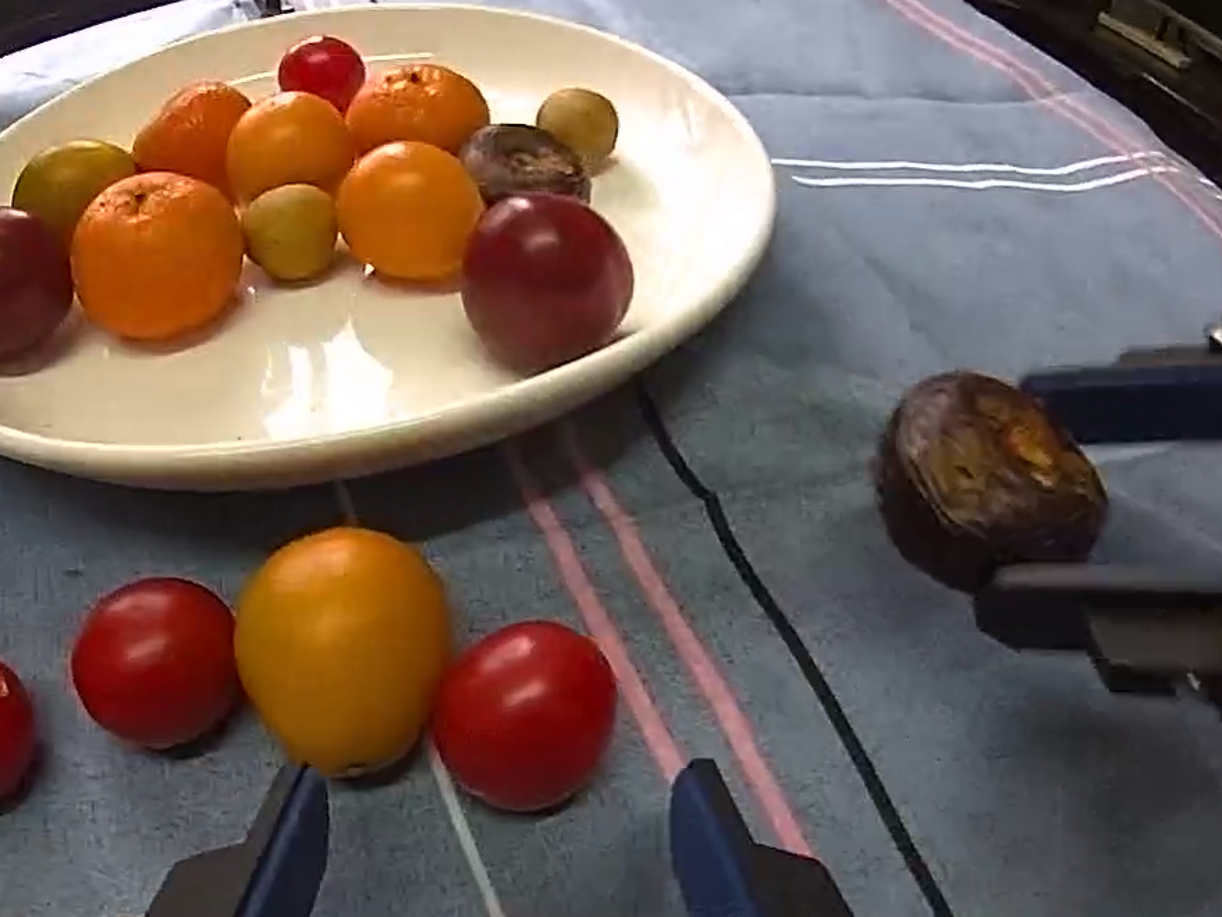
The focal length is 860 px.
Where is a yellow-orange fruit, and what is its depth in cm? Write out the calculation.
Pixel: (344, 668)
Endpoints: (236, 609), (439, 686)
Apparent size = √((439 − 236)² + (686 − 609)²) = 217 px
Physical size ≈ 3.5 cm
Distance = focal length × physical size / apparent size = 860 × 3.5 / 217 = 13.9 cm
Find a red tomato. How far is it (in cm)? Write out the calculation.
Pixel: (525, 715)
Endpoints: (481, 802), (569, 626)
Apparent size = √((569 − 481)² + (802 − 626)²) = 197 px
Physical size ≈ 3.0 cm
Distance = focal length × physical size / apparent size = 860 × 3.0 / 197 = 13.1 cm
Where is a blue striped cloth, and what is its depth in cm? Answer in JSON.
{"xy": [924, 114], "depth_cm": 31.2}
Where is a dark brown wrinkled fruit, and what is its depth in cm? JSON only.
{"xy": [987, 477], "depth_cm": 12.0}
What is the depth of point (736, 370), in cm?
18.9
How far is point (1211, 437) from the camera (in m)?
0.117
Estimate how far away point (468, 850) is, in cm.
13.5
